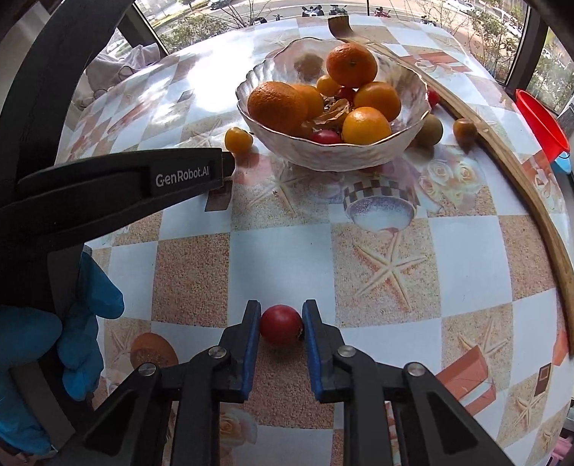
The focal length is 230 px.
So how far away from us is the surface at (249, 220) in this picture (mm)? 155 mm
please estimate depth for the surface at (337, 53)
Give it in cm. 12.9 cm
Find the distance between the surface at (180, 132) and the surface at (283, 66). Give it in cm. 12.3 cm
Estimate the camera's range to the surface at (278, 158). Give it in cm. 16.8 cm
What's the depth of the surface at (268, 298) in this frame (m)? 0.134 m
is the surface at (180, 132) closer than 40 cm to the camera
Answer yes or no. Yes
